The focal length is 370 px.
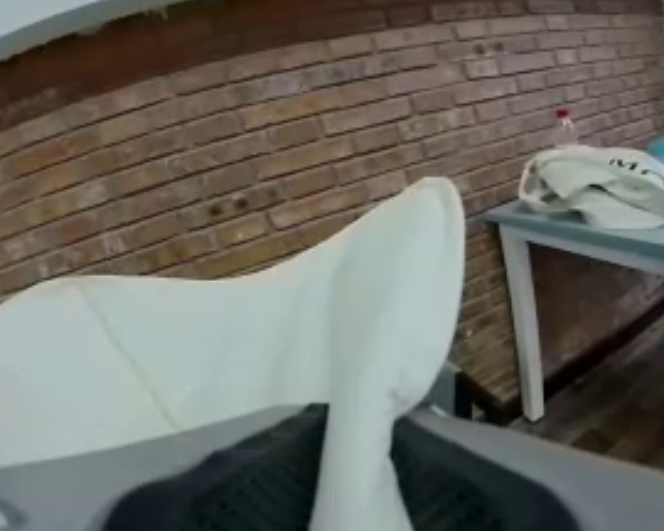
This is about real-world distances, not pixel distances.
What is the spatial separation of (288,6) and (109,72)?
1.408 ft

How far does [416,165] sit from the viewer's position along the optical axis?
904mm

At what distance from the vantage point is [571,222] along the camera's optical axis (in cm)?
72.0

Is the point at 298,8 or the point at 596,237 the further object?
the point at 298,8

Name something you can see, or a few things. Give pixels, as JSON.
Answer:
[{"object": "cushion", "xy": [347, 515]}]

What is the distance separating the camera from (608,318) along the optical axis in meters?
1.251

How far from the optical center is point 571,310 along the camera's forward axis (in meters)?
1.173

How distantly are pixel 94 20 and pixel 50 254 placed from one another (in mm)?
510

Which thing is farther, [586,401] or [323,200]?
[586,401]

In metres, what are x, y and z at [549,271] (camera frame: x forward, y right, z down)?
(1.099, 0.699, 0.030)

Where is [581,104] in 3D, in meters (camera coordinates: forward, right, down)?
(1.012, 0.823, -0.516)

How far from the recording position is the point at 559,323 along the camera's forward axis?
116.8cm

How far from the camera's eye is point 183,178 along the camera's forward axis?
2.526ft

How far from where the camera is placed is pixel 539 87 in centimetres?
95.5

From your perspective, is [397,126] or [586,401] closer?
[397,126]

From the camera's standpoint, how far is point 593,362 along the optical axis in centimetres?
126.1

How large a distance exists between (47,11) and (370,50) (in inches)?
27.50

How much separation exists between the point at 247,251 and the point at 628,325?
1.519m
